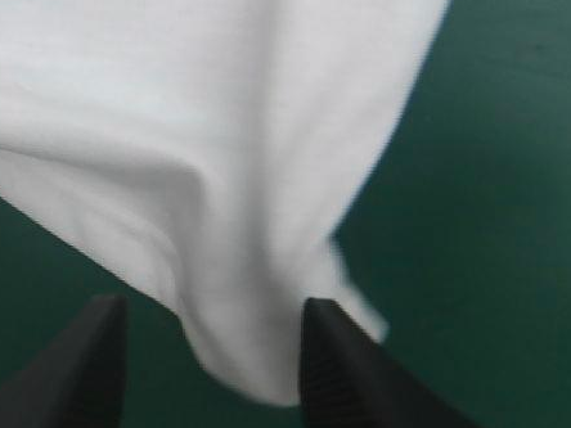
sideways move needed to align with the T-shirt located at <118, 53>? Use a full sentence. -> Laterally, the T-shirt located at <118, 53> lies away from the gripper tips by 2.3 cm left.
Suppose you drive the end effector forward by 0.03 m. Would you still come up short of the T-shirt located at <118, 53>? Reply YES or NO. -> YES
